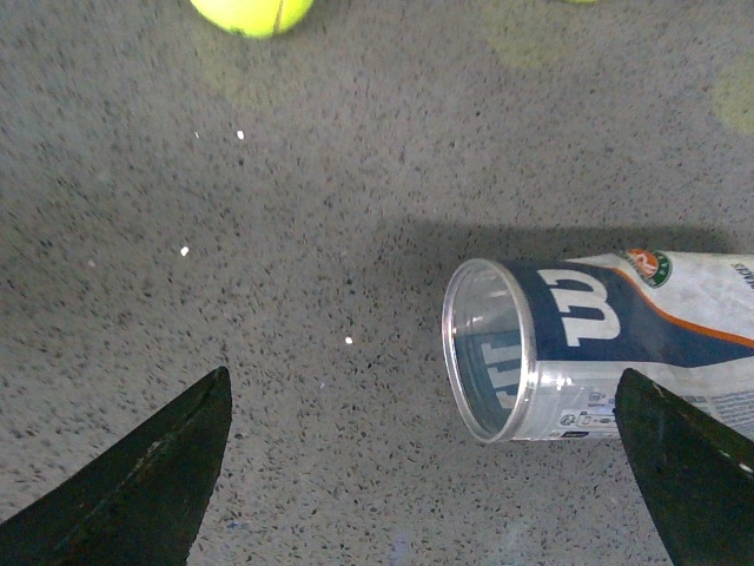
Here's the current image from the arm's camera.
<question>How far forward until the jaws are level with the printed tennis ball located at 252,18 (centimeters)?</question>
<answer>16.3</answer>
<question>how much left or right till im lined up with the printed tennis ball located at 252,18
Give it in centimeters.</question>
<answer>6.4 left</answer>
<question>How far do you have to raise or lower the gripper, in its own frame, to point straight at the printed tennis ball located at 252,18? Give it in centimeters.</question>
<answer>7.0 up</answer>
